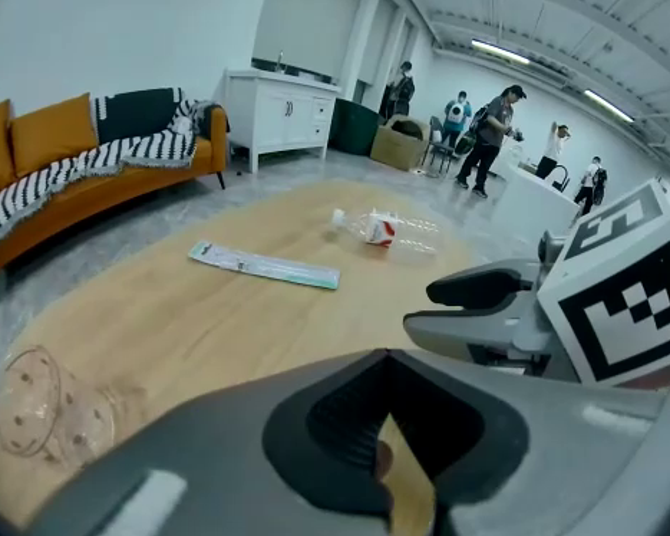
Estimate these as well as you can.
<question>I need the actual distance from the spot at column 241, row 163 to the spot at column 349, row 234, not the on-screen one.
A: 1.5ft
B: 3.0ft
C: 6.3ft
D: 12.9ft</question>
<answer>C</answer>
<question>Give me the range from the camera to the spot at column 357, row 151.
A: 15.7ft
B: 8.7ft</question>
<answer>B</answer>
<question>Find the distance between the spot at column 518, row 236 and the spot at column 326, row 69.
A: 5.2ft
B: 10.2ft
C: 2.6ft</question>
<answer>B</answer>
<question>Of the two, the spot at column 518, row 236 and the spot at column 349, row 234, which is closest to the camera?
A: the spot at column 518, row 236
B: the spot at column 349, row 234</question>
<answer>B</answer>
